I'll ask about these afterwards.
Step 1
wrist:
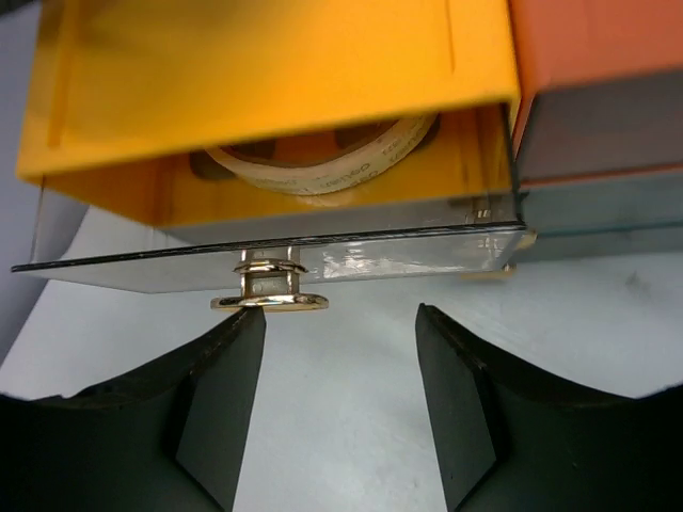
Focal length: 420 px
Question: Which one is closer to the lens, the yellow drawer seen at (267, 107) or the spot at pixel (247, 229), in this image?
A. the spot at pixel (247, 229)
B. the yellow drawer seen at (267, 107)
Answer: B

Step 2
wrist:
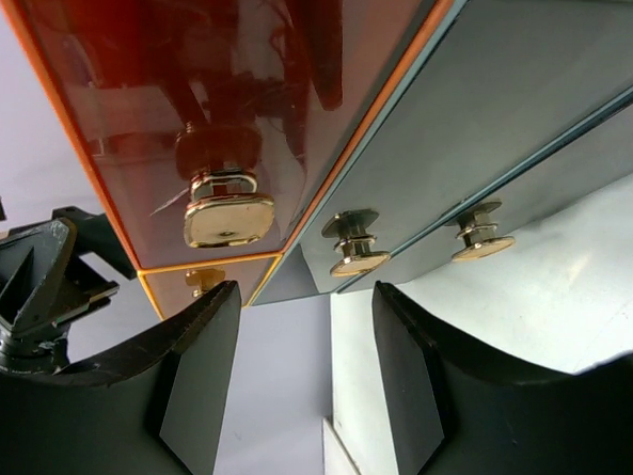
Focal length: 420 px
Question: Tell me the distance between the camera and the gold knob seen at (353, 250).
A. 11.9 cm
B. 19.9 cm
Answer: B

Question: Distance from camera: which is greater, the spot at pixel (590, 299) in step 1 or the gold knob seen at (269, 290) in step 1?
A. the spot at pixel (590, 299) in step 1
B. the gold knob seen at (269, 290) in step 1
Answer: A

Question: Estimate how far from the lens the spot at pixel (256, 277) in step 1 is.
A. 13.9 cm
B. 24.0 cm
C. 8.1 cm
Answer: A

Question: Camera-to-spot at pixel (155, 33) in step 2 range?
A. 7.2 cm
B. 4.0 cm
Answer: A

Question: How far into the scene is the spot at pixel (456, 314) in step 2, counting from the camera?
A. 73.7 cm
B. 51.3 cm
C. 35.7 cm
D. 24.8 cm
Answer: C

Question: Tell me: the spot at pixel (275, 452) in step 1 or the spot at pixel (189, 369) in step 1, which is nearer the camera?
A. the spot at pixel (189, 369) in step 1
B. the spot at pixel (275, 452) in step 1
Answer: A

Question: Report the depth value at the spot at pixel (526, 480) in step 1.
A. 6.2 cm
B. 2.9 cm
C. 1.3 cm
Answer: A

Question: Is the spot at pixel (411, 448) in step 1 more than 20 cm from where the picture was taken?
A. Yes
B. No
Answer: A

